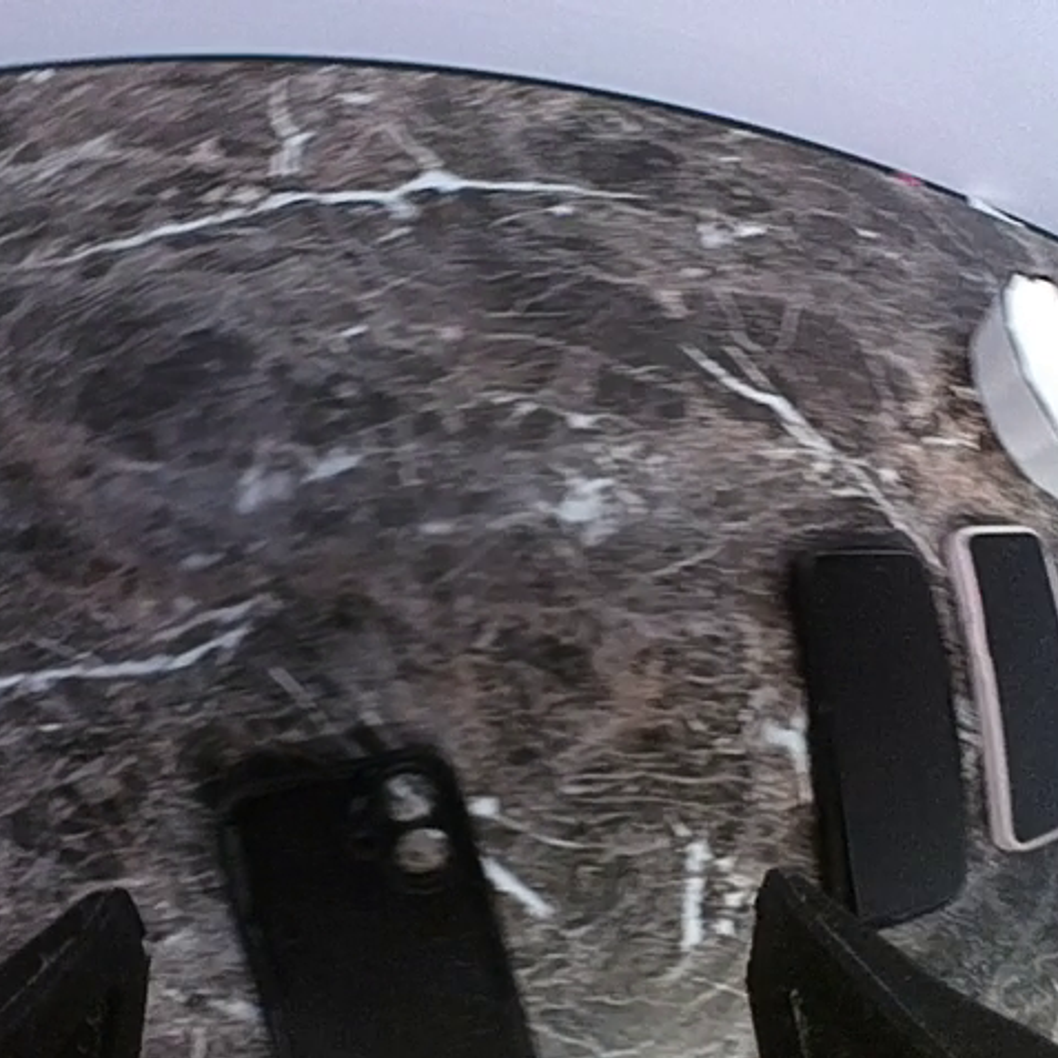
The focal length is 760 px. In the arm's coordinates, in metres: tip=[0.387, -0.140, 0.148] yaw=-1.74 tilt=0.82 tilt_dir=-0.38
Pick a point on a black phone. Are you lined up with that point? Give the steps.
Black phone: pixel (886, 770)
Spot straight below the gripper: (356, 876)
Error right in the image ≈ 0.198 m
Error up in the image ≈ 0.022 m
Image right, in the arm's axes = (cos(yaw), sin(yaw)) = (cos(-1.74), sin(-1.74)) = (-0.168, -0.986)
Image up, in the arm's axes = (-sin(yaw), cos(yaw)) = (0.986, -0.168)
Move = error right × image right + error up × image up = 0.198 × (-0.168, -0.986) + 0.022 × (0.986, -0.168) = (-0.012, -0.199) m
Target = tip + move = (0.387, -0.140) + (-0.012, -0.199) = (0.375, -0.339) m
Length of the move = √((-0.012)² + (-0.199)²) = 0.199 m
Lined up (within 0.02 m)? 0.199 ≥ 0.02, so no
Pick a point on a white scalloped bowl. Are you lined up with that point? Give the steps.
White scalloped bowl: pixel (1043, 415)
Spot straight below the gripper: (356, 876)
Error right in the image ≈ 0.331 m
Error up in the image ≈ 0.177 m
Image right, in the arm's axes = (cos(yaw), sin(yaw)) = (cos(-1.74), sin(-1.74)) = (-0.168, -0.986)
Image up, in the arm's axes = (-sin(yaw), cos(yaw)) = (0.986, -0.168)
Move = error right × image right + error up × image up = 0.331 × (-0.168, -0.986) + 0.177 × (0.986, -0.168) = (0.119, -0.356) m
Target = tip + move = (0.387, -0.140) + (0.119, -0.356) = (0.506, -0.496) m
Length of the move = √(0.119² + (-0.356)²) = 0.375 m
Lined up (within 0.02 m)? 0.375 ≥ 0.02, so no
